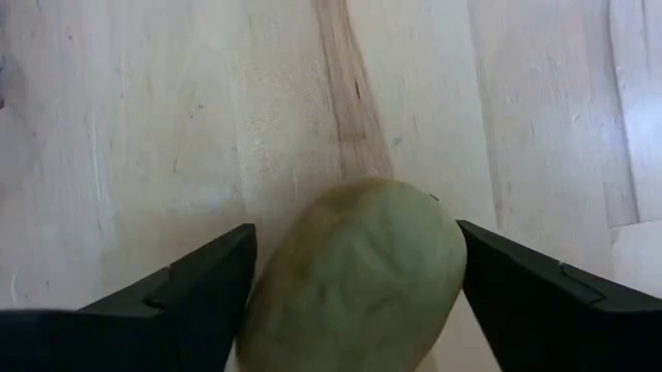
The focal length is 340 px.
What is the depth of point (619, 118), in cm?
12.7
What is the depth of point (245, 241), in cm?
9.3
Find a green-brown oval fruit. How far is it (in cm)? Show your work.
Location: (357, 288)
Endpoints: (263, 275), (462, 275)
Apparent span = 462 - 263 = 199 px
Physical span ~ 5.6 cm
Depth = focal length * physical span / apparent span = 340 * 5.6 / 199 = 9.6 cm
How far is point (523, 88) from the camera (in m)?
0.124
